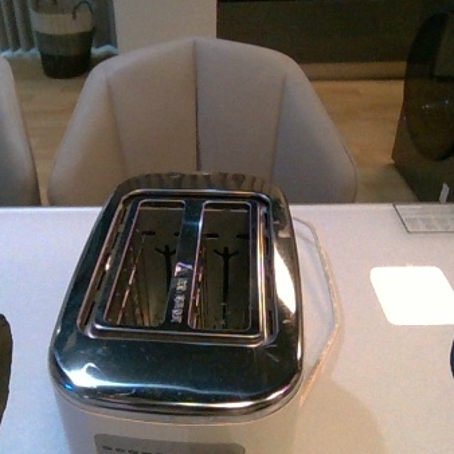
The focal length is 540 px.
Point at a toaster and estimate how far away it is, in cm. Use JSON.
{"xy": [176, 345], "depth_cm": 30.7}
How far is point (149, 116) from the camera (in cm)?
90.3
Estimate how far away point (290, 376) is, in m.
0.293
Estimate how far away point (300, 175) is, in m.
0.887
